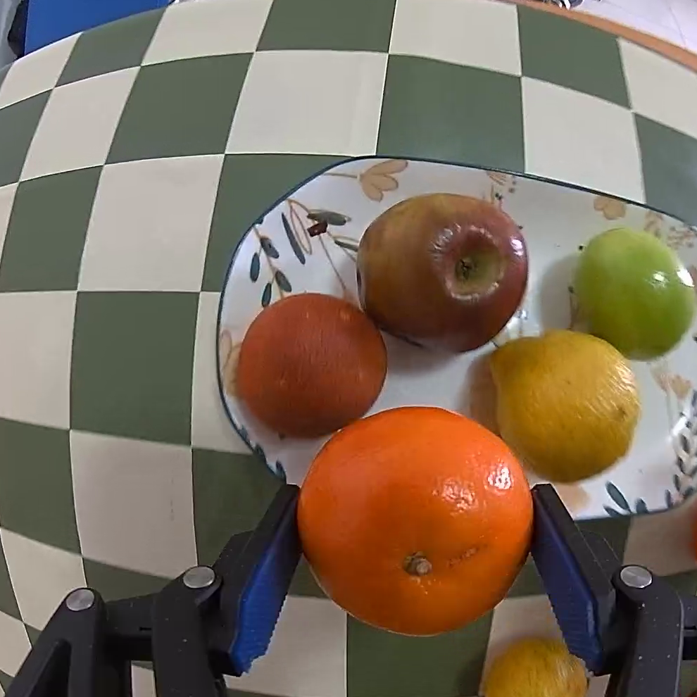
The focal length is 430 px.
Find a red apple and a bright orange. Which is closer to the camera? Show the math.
Red apple: pixel (439, 263), depth ~ 13.6 cm
Bright orange: pixel (416, 502), depth ~ 8.5 cm
Comparison: 8.5 < 13.6
Closer: bright orange
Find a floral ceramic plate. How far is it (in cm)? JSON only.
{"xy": [303, 244], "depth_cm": 17.7}
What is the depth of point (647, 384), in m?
0.207
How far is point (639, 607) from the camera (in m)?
0.060
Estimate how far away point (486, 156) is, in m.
0.203
